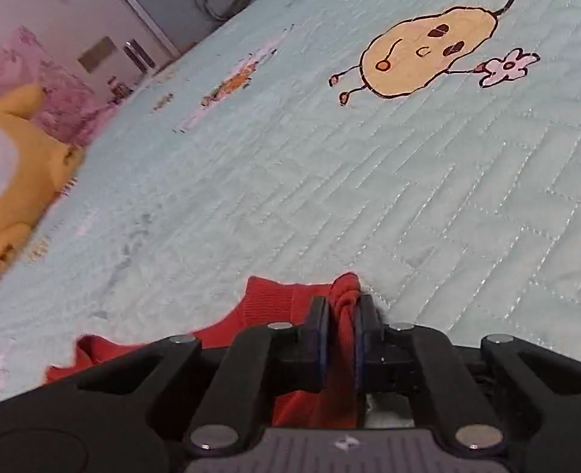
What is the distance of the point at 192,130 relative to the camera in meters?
0.474

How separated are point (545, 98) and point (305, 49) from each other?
11.41 inches

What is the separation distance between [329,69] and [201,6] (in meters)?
1.961

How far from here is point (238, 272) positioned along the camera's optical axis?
0.217 m

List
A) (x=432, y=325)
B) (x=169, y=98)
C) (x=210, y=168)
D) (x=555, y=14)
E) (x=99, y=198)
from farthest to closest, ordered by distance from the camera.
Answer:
(x=169, y=98)
(x=99, y=198)
(x=210, y=168)
(x=555, y=14)
(x=432, y=325)

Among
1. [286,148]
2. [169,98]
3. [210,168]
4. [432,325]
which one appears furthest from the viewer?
[169,98]

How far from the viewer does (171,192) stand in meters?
0.375

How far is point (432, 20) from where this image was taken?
26.0 cm

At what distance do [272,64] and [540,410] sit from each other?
43.1 centimetres

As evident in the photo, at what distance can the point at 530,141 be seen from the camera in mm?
142

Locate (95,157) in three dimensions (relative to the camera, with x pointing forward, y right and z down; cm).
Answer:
(95.6, -45.2, -17.0)

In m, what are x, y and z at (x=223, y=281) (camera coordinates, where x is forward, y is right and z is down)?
(0.220, -0.033, 0.022)

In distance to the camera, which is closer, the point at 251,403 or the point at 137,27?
the point at 251,403

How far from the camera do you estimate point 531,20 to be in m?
0.187

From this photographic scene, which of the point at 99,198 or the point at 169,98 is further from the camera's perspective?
the point at 169,98

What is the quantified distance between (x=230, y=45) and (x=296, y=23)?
24.5 centimetres

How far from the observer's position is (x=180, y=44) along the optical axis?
213.1 cm

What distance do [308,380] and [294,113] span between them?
0.240 m

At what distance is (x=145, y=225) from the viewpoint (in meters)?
0.366

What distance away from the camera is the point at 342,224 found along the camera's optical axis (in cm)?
18.7

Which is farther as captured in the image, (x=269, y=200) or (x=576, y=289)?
(x=269, y=200)

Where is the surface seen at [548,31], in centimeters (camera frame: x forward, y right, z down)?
(17.2, 12.1, -9.7)

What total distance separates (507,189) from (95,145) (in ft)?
3.966
